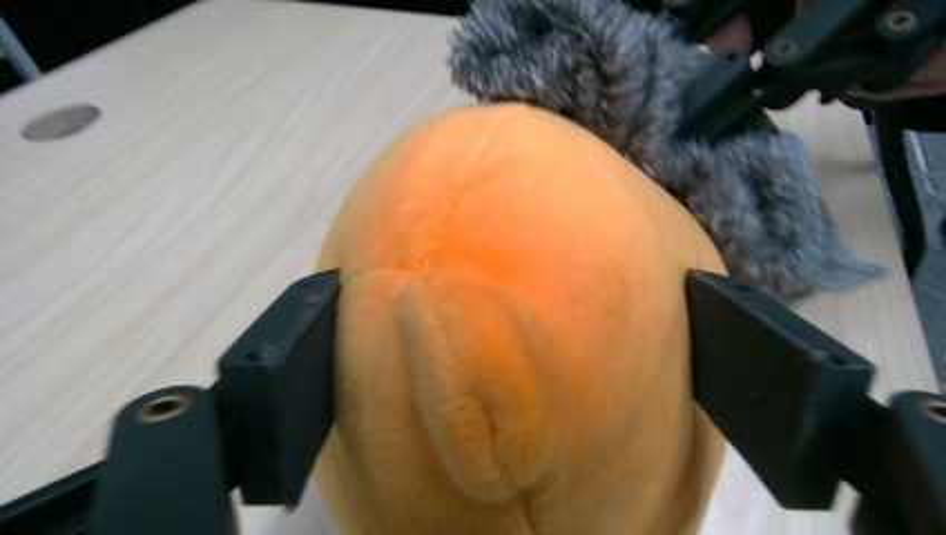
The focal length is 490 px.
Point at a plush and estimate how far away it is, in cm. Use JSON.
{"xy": [525, 257], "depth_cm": 8.0}
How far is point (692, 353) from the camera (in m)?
0.092
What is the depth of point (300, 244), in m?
0.247
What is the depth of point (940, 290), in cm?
94.8
